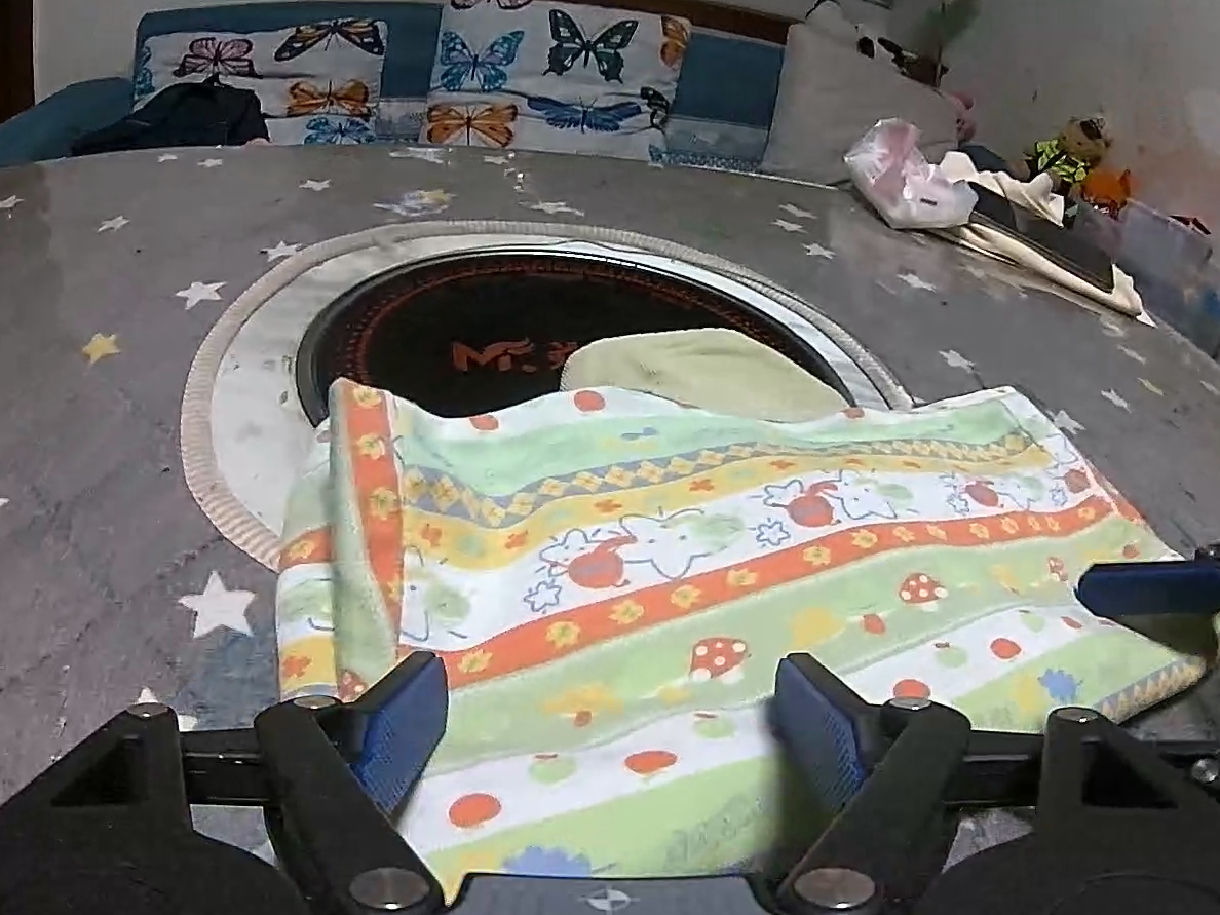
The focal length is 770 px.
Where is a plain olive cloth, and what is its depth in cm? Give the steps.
Location: (719, 371)
Edge pixels: (579, 349), (833, 388)
Apparent span = sqrt((833 - 579)**2 + (388 - 349)**2) = 257 px
Real span ~ 10.8 cm
Depth = focal length * real span / apparent span = 770 * 10.8 / 257 = 32.4 cm
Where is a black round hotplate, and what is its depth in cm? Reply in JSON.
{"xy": [462, 334], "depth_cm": 33.0}
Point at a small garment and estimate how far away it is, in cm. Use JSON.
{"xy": [194, 111], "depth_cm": 120.8}
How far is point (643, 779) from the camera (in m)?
0.146
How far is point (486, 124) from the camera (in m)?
1.648
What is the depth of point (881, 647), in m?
0.182
